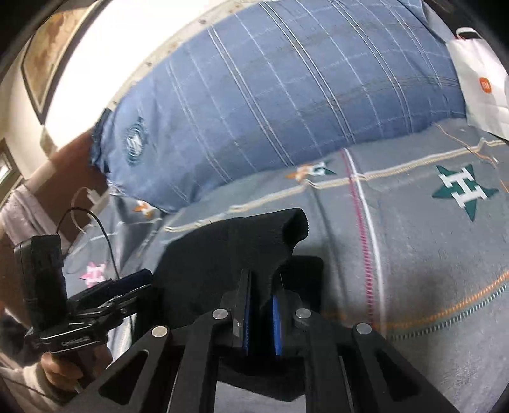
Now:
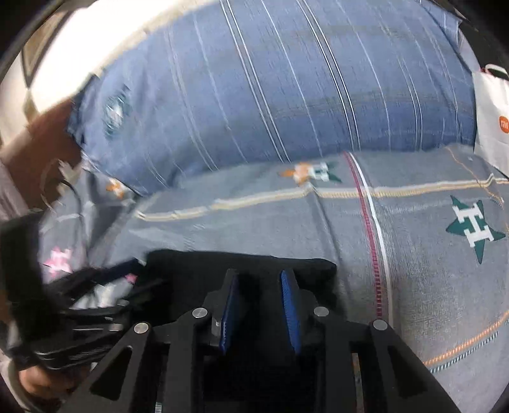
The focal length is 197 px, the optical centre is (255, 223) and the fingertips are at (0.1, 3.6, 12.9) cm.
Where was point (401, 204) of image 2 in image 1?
[389, 182]
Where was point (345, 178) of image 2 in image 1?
[339, 170]
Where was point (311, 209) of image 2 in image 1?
[308, 200]
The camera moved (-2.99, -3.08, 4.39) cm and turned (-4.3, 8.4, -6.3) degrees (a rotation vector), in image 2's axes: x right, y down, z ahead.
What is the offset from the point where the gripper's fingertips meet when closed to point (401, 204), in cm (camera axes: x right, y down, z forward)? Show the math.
In image 1: (389, 182)
Lens distortion: too large to triangulate
Depth by eye: about 19.8 cm
Right of the camera: about 18.6 cm
Down from the camera: about -2.5 cm
From the fingertips = (right, down, depth) - fingertips = (18.6, -2.5, 19.8) - (0.1, 3.6, 12.9) = (18.5, -6.1, 6.9) cm
Would the fingertips close on that exact spot? no
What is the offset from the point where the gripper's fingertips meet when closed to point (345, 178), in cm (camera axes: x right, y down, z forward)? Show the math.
In image 1: (339, 170)
Lens distortion: small
With the camera's turn undone = (339, 170) rotated by (4.3, -8.4, 6.3) degrees = (314, 165)
Disparity in x = 314 - 345 = -31 px
Pixels from centre = 314 - 255 = 59 px
Depth = (focal length * move right - pixels from centre * move ahead) / disparity = (197 * (-2.99) - 59 * 4.39) / (-31) = (-589.03 - 259.01) / (-31) = -848.04 / (-31) = 27.4 cm
Right of the camera: about 13.7 cm
Down from the camera: about -7.0 cm
From the fingertips = (right, down, depth) - fingertips = (13.7, -7.0, 27.4) - (0.1, 3.6, 12.9) = (13.6, -10.6, 14.5) cm
Would the fingertips close on that exact spot? no
